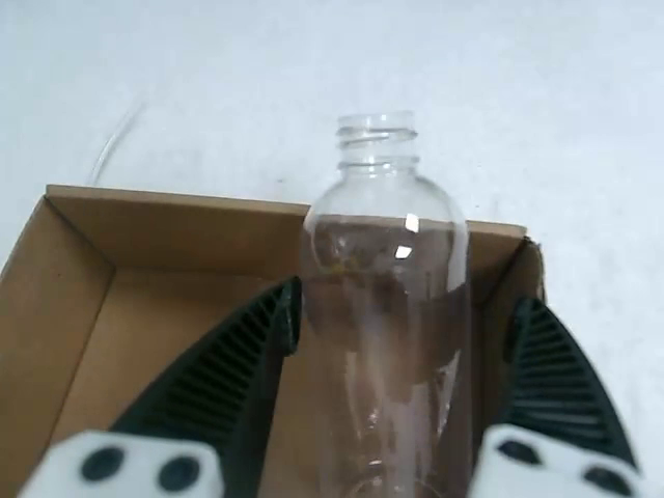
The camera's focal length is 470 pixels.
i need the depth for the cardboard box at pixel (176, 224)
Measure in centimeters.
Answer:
16.4
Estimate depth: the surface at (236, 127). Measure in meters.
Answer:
0.247
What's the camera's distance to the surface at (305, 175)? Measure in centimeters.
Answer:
22.7
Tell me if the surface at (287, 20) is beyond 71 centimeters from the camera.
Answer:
no
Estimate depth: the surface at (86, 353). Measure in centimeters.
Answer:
18.6
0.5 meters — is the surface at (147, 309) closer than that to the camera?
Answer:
yes
